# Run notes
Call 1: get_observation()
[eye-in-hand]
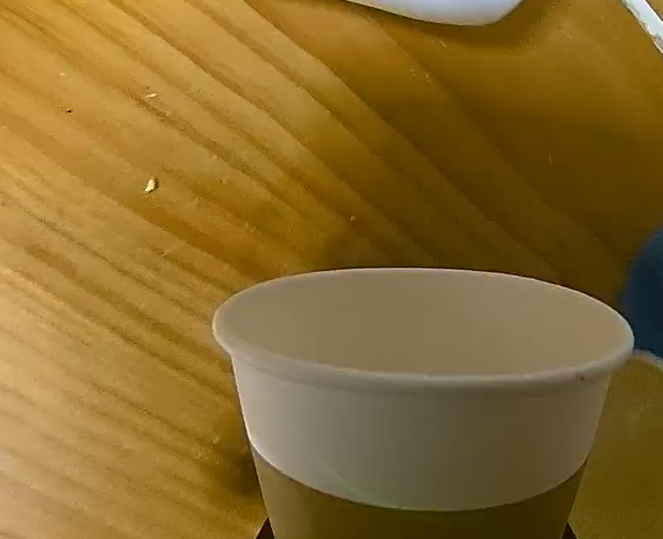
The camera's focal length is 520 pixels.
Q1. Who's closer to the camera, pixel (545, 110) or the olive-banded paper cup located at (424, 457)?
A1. The olive-banded paper cup located at (424, 457)

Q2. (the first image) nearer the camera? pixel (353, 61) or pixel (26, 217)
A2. Pixel (26, 217)

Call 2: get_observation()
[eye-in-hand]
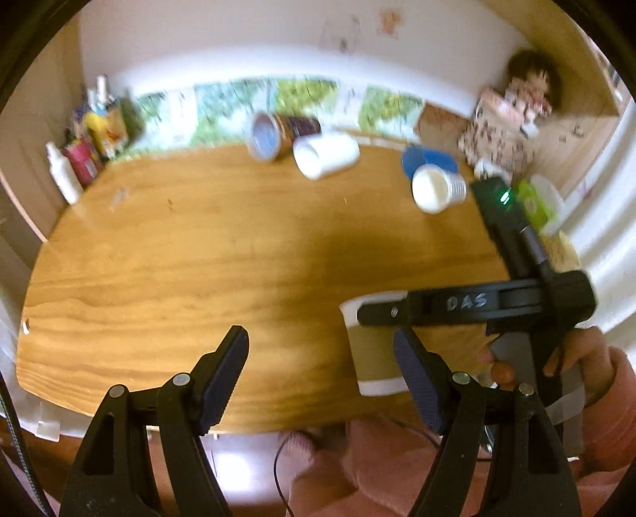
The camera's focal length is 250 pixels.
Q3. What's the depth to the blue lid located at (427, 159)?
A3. 13.7 inches

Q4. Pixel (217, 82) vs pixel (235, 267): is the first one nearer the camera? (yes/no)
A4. No

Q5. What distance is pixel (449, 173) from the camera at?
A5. 12.9 inches

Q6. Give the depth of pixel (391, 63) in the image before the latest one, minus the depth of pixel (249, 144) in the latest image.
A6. -8.4 inches

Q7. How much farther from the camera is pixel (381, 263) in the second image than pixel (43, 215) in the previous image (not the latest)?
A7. 6.9 inches

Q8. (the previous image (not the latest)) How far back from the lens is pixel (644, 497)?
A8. 4.0 inches

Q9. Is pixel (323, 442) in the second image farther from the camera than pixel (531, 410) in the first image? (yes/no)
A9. Yes

